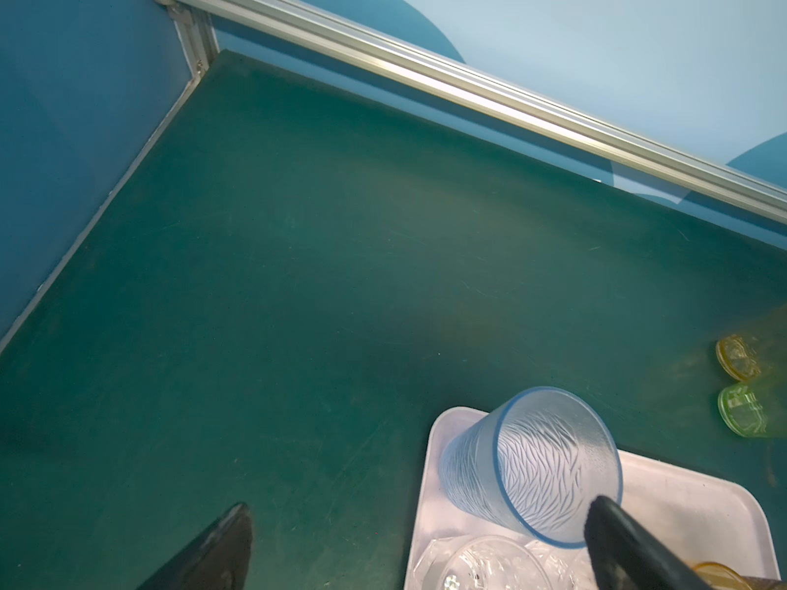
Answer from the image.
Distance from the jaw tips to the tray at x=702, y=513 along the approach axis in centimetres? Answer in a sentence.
The forward offset of the tray at x=702, y=513 from the gripper's fingertips along the gripper's pointing direction is 16.6 centimetres.
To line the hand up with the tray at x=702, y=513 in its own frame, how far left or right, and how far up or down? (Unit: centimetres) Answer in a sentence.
The in-plane displacement from the gripper axis to the tray at x=702, y=513 amounts to 30.5 centimetres to the right and 23.6 centimetres down.
